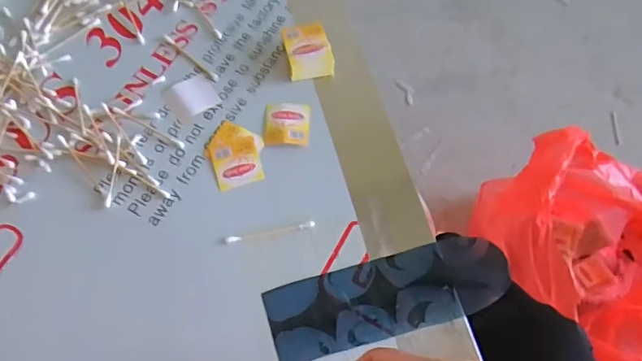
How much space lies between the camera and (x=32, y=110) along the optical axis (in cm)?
44.8

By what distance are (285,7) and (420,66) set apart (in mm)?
581

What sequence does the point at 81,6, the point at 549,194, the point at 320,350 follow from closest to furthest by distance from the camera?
the point at 320,350, the point at 81,6, the point at 549,194

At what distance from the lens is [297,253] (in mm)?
400

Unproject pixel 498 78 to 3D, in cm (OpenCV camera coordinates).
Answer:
(36.0, -20.7, 100.6)

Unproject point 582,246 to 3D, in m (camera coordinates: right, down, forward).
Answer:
(0.430, 0.109, 0.816)

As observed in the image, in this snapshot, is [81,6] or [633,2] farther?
[633,2]

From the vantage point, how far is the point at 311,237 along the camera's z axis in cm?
40.4

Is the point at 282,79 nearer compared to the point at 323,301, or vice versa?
the point at 323,301

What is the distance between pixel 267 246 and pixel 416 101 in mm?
672

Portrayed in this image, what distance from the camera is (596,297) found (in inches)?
31.85

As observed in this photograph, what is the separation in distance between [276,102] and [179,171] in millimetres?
106

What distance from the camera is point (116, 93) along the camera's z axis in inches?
17.98

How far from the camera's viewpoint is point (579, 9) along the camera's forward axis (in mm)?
1088

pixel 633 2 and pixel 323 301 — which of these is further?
pixel 633 2

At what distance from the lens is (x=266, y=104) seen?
454 mm

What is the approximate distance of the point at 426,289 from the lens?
0.392m

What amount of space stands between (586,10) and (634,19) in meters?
0.095

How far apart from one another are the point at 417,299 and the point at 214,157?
0.209 meters

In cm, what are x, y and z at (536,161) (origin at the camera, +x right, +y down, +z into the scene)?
(28.5, -2.5, 65.5)

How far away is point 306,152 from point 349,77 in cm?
8.9

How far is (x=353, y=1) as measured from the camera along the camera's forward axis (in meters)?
1.038

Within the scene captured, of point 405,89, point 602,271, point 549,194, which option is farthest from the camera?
point 405,89
